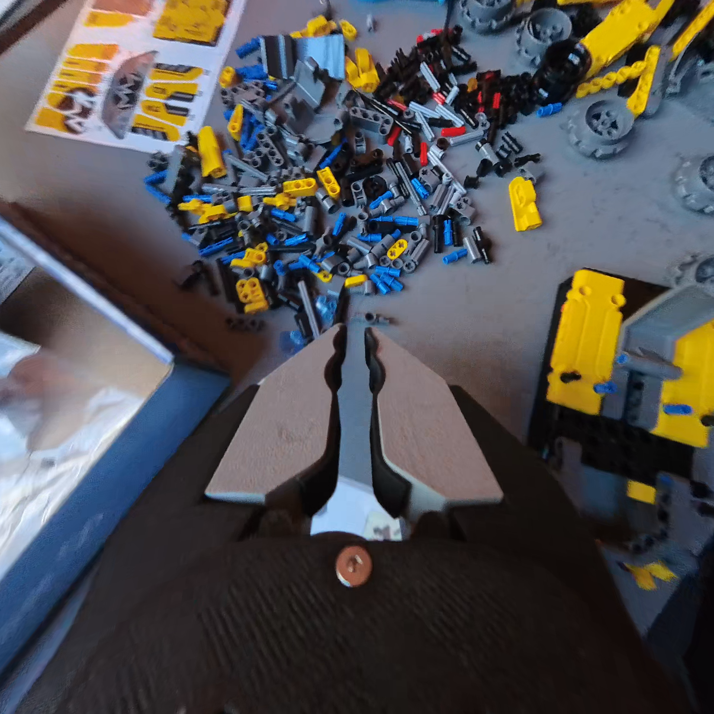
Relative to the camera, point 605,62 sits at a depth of 20.5 cm.
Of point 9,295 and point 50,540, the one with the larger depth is point 9,295.
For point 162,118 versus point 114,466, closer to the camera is point 114,466.
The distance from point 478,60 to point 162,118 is 23.6 cm.
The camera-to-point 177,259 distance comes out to 20.2 cm.
